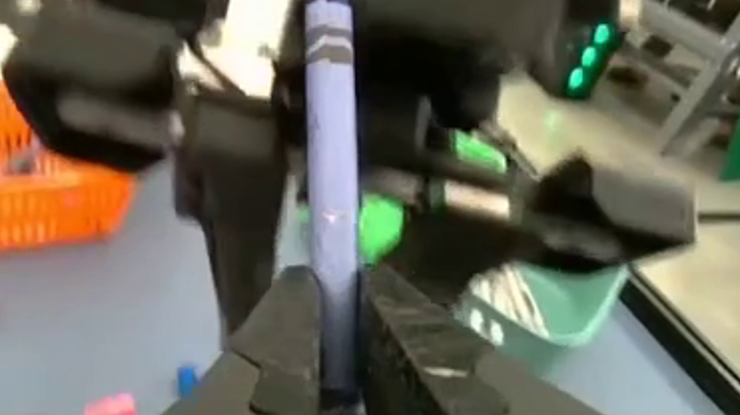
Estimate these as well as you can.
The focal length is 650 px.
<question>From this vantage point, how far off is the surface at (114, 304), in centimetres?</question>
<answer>35.4cm</answer>
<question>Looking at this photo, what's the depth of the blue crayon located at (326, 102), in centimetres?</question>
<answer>10.5cm</answer>
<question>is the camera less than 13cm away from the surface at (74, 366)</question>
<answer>No</answer>
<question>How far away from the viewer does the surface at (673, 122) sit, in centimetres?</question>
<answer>324.5cm</answer>
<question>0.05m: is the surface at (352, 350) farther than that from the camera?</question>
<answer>Yes</answer>
